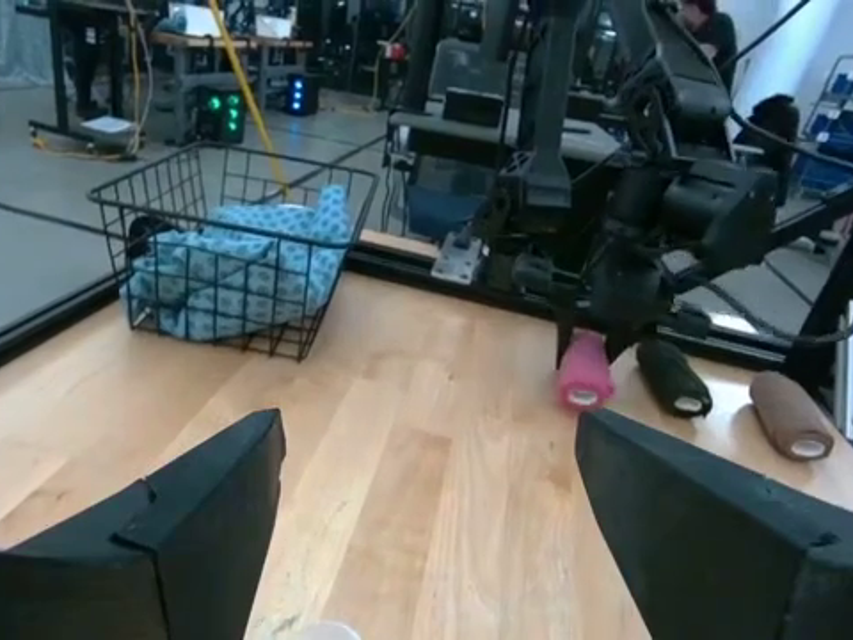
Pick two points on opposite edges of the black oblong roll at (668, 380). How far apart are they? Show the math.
Physical span ≈ 4.9 cm
Endpoints: (650, 394), (690, 365)
Span in the image = √((690 - 650)² + (394 - 365)²) = 49 px
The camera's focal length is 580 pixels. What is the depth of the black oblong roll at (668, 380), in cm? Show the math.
Depth = focal length × physical span / span in the image = 580 × 4.9 / 49 = 58.0 cm
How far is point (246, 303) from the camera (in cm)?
48.8
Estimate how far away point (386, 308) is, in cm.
64.6
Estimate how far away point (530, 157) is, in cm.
61.8
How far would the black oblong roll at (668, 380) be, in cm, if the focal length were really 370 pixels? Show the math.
Depth = focal length × physical span / span in the image = 370 × 4.9 / 49 = 37.0 cm
